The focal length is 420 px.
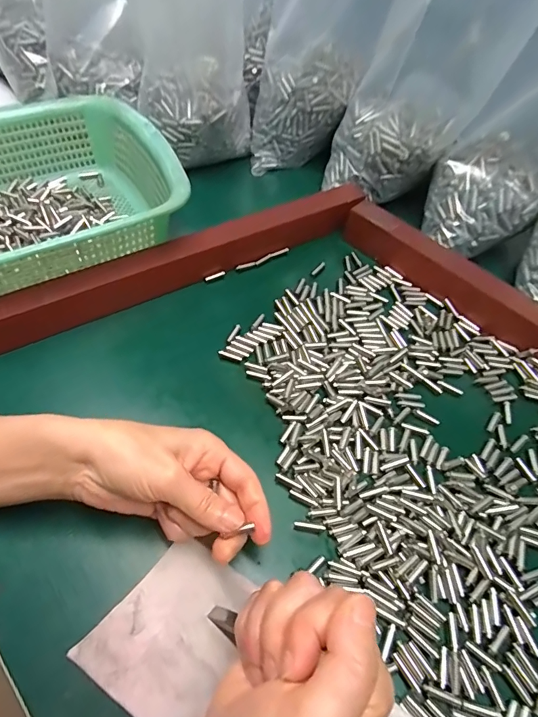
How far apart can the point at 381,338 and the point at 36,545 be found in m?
0.315

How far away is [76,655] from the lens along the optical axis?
22.0cm

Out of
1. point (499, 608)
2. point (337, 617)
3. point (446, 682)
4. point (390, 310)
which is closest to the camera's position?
point (337, 617)

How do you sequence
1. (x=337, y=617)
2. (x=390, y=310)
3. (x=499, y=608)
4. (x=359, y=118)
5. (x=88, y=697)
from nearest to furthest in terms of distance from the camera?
(x=337, y=617) → (x=88, y=697) → (x=499, y=608) → (x=390, y=310) → (x=359, y=118)

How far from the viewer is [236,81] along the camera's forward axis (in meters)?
0.481

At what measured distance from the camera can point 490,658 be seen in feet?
0.823

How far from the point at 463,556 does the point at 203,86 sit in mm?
511

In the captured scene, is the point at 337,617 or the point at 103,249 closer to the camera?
the point at 337,617

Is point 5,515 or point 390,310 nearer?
point 5,515

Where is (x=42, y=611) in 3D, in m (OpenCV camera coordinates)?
(-0.136, 0.152, 0.234)

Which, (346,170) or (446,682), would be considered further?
(346,170)

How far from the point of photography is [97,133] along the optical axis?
459mm

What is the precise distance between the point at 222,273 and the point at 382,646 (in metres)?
0.326

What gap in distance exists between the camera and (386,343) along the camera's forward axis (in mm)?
385

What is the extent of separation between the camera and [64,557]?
254 millimetres

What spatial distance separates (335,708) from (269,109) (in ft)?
1.782

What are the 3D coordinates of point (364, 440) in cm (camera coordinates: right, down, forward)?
(7.1, 6.3, 32.6)

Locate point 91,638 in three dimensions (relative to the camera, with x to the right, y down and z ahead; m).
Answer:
(-0.103, 0.162, 0.227)

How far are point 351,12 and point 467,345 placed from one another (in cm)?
33.4

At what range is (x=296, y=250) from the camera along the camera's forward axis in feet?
1.489

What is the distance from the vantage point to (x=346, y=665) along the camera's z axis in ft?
0.504

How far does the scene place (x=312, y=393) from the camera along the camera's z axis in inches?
13.61

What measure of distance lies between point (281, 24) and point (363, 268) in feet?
0.921
